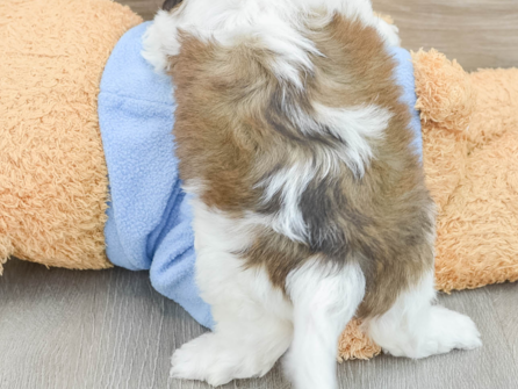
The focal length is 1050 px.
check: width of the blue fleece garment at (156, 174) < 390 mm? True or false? True
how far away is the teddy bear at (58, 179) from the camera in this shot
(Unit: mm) 527
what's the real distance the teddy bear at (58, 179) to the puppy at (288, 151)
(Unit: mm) 140
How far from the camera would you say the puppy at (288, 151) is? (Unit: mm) 452
